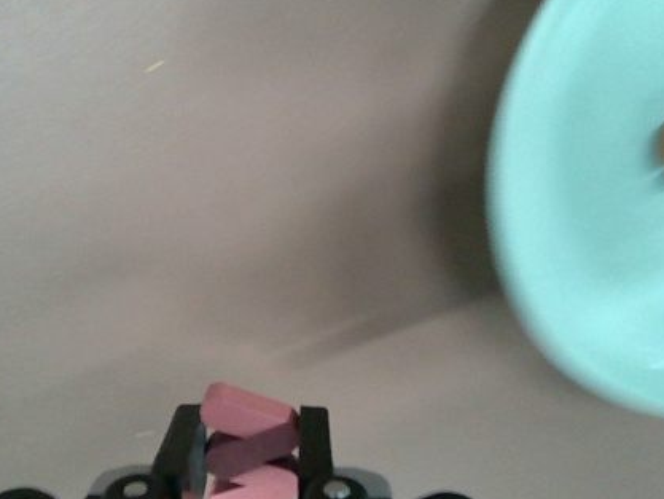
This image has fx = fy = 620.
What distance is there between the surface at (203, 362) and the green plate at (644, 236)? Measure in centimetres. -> Straight line: 16.5cm.
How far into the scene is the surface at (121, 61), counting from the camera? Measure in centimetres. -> Looks like 18.6cm.
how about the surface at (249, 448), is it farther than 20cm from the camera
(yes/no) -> No.
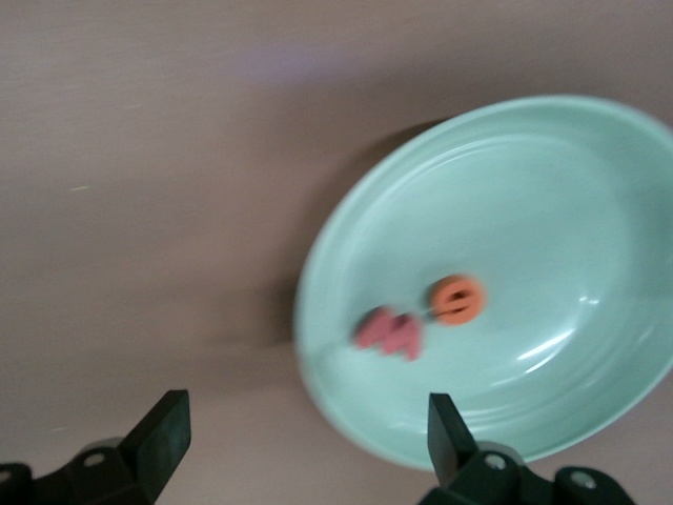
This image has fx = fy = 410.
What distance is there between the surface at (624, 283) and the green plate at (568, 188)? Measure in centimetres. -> Straight line: 6.6cm.
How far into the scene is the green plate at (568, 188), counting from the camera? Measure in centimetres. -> Looks like 19.0cm.
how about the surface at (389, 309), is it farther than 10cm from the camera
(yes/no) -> Yes.
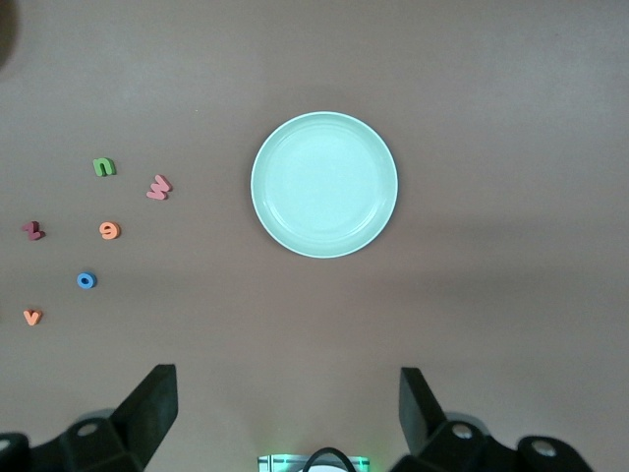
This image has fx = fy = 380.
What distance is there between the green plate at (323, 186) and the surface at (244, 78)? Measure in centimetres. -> Straight line: 17.9cm.
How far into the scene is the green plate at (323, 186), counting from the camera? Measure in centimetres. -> Looks like 53.6cm.
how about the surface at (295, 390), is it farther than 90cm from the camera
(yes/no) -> No.
